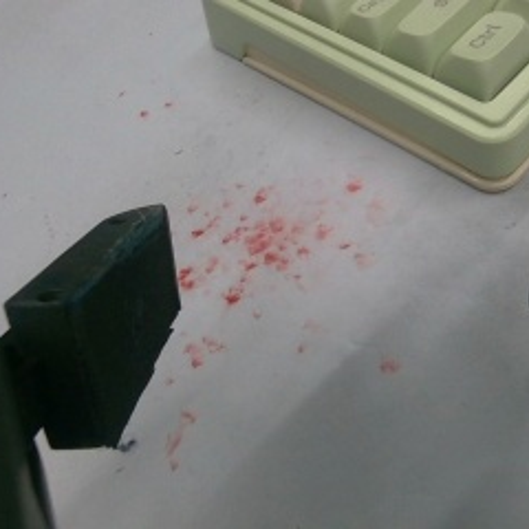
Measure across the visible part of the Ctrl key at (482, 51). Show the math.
Real size ≈ 1.7 cm
Edges: (464, 33), (511, 80)
Size in the image = √((511 - 464)² + (80 - 33)²) = 66 px
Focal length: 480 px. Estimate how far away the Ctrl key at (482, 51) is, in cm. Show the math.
Depth = focal length · real size / size in the image = 480 · 1.7 / 66 = 12.4 cm
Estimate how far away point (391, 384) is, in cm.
11.7
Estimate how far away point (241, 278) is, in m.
0.146
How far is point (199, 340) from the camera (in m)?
0.141
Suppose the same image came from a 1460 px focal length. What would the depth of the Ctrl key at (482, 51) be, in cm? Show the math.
Depth = focal length · real size / size in the image = 1460 · 1.7 / 66 = 37.6 cm
